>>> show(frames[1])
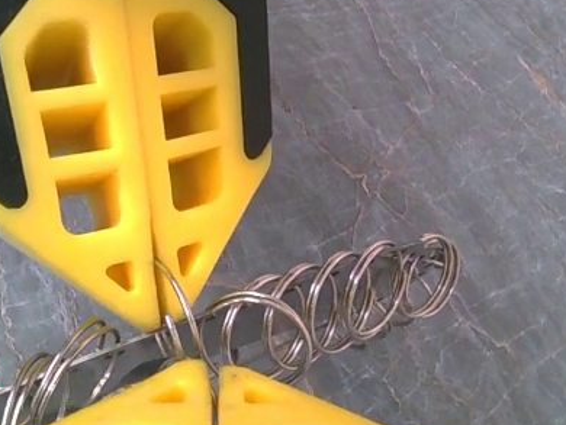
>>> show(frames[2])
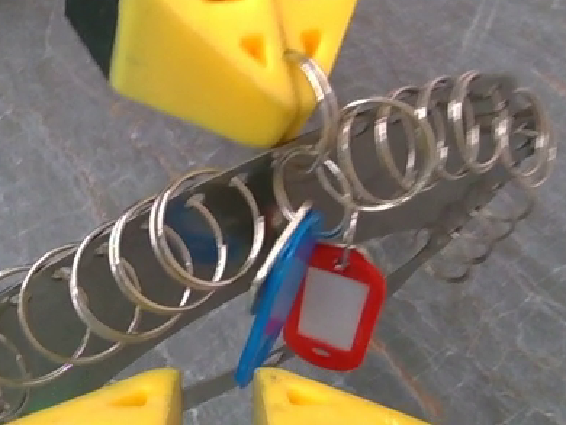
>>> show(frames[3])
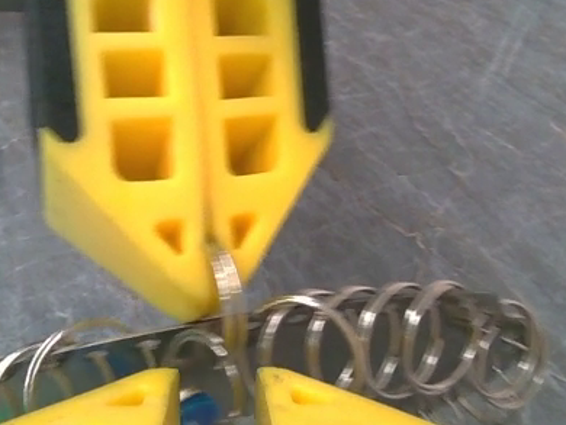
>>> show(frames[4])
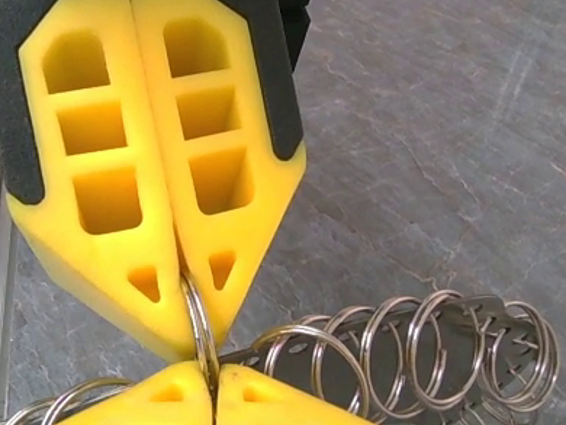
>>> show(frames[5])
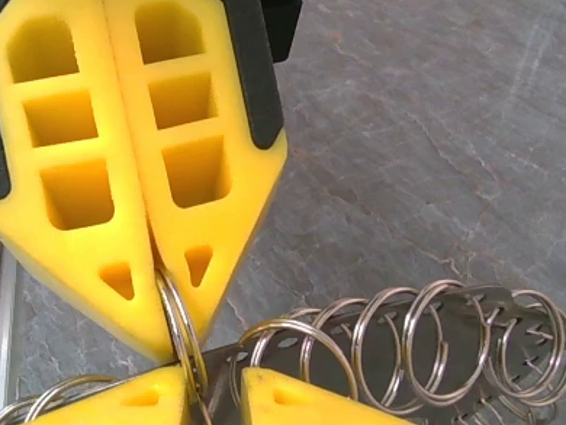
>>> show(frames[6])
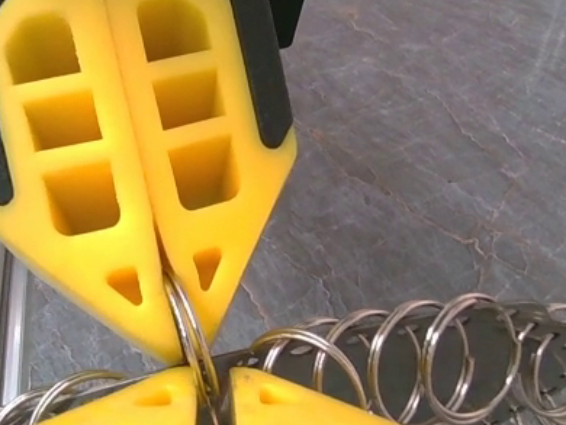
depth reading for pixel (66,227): 9.0 cm
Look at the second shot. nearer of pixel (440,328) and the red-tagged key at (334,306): the red-tagged key at (334,306)
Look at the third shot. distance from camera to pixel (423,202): 34.3 cm
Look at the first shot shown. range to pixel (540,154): 35.5 cm
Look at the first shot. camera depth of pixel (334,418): 7.5 cm
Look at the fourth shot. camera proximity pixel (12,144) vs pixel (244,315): pixel (12,144)
